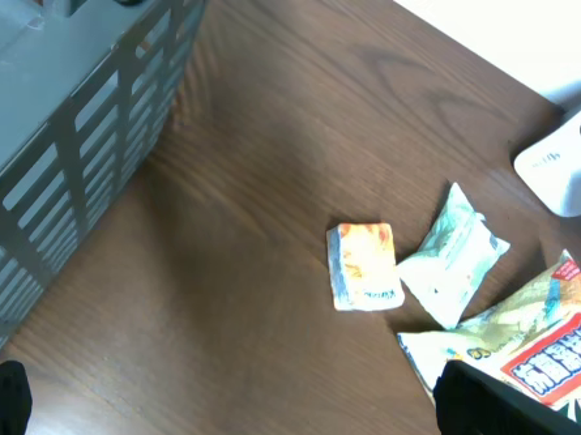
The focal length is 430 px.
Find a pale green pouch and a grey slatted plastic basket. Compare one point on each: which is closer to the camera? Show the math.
Pale green pouch: at (444, 269), depth: about 37.2 cm
Grey slatted plastic basket: at (9, 242), depth: about 15.2 cm
Comparison: 15.2 < 37.2
Closer: grey slatted plastic basket
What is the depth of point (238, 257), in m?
0.369
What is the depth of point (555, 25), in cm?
44.6
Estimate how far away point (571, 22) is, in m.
0.438
